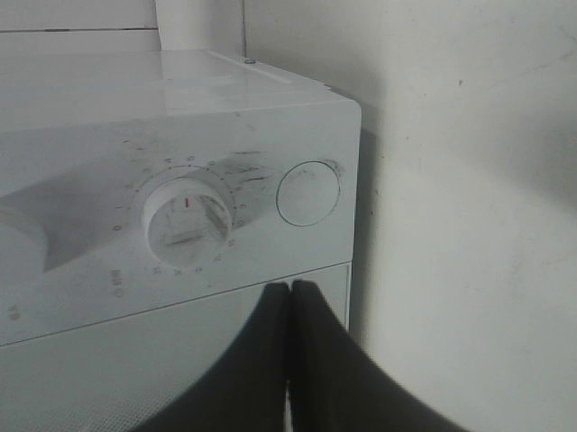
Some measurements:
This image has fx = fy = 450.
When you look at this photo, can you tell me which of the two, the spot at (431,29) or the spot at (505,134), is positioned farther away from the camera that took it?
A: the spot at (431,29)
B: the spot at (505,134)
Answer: A
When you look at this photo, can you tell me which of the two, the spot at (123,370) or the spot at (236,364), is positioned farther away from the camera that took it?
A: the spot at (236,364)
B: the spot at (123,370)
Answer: B
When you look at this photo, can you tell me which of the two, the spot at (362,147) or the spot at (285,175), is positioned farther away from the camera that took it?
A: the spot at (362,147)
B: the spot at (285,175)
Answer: A
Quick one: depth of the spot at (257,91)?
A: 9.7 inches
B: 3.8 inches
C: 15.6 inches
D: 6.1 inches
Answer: A
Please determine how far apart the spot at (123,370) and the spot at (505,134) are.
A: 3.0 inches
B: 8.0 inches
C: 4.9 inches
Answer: B
